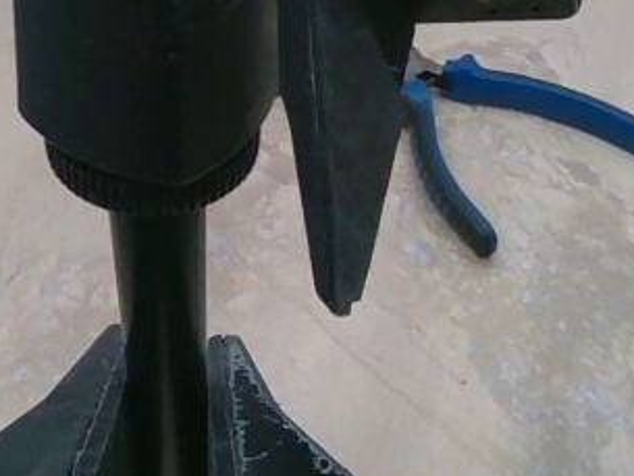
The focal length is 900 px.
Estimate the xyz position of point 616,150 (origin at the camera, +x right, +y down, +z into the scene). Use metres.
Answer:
(0.147, -0.044, 0.462)

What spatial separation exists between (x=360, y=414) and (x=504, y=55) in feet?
0.82

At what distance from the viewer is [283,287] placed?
40.1 centimetres

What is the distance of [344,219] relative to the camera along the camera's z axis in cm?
18.7

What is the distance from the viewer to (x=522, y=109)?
0.48 meters

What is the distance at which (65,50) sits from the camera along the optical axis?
0.262 ft

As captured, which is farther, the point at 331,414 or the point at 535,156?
the point at 535,156

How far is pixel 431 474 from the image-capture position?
34.1cm

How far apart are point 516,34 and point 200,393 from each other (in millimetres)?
460

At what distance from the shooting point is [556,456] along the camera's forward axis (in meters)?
0.35

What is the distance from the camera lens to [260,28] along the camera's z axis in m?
0.09

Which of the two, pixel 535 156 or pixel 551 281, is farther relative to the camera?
pixel 535 156

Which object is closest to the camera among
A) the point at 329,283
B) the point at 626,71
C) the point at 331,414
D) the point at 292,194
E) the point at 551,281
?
the point at 329,283

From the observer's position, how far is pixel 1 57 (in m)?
0.52

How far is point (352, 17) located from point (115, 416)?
108mm

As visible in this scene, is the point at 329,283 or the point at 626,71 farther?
the point at 626,71

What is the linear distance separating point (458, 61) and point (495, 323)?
0.16 metres

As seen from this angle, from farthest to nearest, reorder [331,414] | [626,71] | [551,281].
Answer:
1. [626,71]
2. [551,281]
3. [331,414]

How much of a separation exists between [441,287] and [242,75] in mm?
324

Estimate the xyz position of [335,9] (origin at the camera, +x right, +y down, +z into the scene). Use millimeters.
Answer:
(3, -45, 176)

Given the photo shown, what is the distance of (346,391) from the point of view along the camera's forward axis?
365mm

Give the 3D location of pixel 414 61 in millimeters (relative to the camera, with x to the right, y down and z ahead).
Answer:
(51, -95, 488)

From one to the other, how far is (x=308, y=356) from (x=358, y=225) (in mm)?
191
